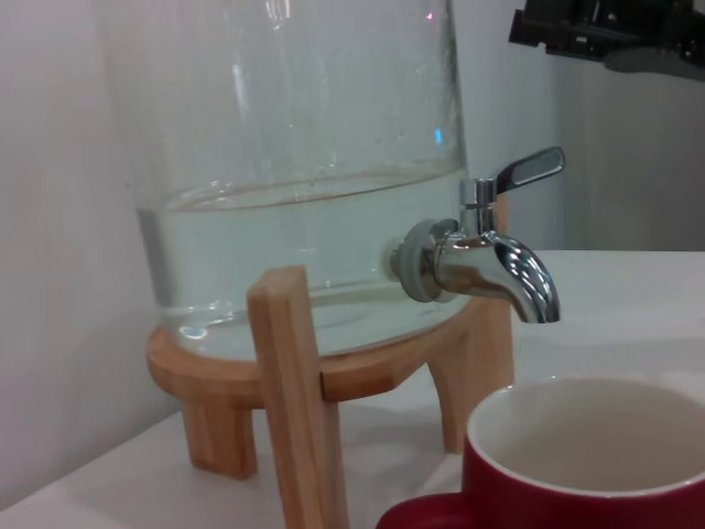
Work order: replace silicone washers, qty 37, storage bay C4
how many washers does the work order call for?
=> 37 washers
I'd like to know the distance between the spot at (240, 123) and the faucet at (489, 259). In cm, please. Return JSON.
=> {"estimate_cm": 10}
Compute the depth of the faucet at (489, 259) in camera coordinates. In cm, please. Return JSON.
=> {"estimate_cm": 24}
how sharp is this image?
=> A bit soft and grainy
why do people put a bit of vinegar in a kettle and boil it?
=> The acid dissolves the limescale that builds up inside.
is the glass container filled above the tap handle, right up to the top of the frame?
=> No, the liquid only comes partway up the glass.
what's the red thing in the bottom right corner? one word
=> Mug
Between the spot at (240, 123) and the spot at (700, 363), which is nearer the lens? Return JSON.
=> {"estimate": "spot at (240, 123)"}
